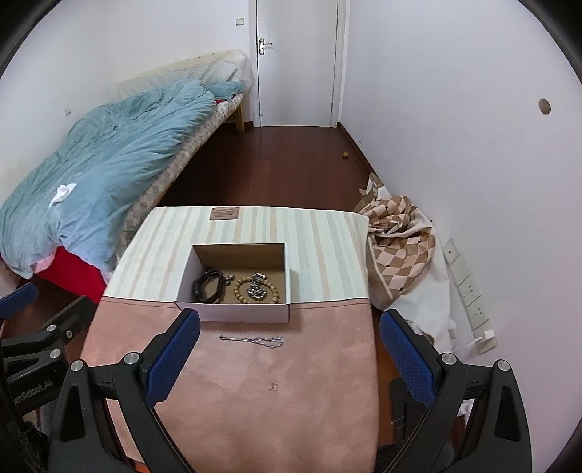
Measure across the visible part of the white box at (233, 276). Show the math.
True size ≈ 13.4 cm
Endpoints: (233, 243), (233, 322)
Apparent size = 322 − 243 = 79 px
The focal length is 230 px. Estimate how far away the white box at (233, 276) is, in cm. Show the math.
Depth = focal length × true size ÷ apparent size = 230 × 13.4 ÷ 79 = 39.0 cm
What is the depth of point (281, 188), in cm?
138.7
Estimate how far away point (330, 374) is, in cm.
30.0
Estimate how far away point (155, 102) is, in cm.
129.8
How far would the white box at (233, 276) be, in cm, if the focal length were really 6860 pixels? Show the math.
Depth = focal length × true size ÷ apparent size = 6860 × 13.4 ÷ 79 = 1163.6 cm
